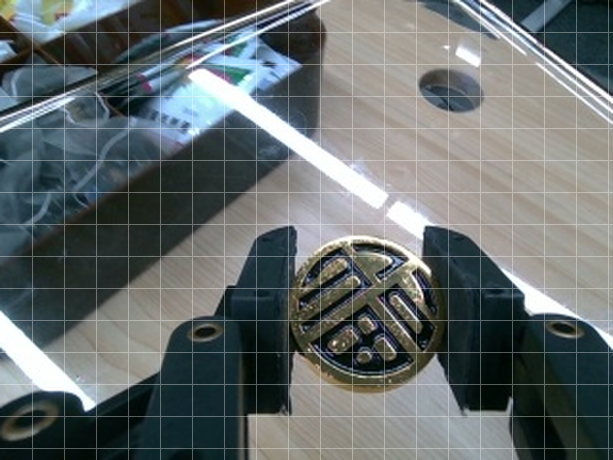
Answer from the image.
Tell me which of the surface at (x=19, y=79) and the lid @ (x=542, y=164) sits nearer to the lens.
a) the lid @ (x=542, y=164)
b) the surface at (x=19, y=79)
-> b) the surface at (x=19, y=79)
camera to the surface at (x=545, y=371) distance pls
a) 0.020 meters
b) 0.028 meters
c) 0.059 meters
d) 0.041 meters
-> c) 0.059 meters
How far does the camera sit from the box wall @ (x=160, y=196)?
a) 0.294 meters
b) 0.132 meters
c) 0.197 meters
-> c) 0.197 meters
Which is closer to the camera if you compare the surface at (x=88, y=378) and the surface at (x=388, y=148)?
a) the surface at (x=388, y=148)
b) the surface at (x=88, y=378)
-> b) the surface at (x=88, y=378)
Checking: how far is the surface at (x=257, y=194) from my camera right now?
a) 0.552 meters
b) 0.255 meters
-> b) 0.255 meters
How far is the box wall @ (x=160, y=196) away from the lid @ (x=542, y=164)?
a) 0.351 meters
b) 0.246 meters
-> b) 0.246 meters
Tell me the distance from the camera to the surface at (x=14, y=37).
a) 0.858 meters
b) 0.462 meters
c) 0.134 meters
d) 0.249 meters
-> d) 0.249 meters
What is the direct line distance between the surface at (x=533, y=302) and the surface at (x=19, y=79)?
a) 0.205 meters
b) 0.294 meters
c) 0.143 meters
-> b) 0.294 meters
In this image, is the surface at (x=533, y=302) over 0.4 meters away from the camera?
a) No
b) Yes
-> a) No
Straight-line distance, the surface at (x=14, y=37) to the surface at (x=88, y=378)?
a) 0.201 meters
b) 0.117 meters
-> a) 0.201 meters
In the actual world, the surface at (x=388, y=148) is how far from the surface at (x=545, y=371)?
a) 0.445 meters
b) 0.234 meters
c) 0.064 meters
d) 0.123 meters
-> b) 0.234 meters
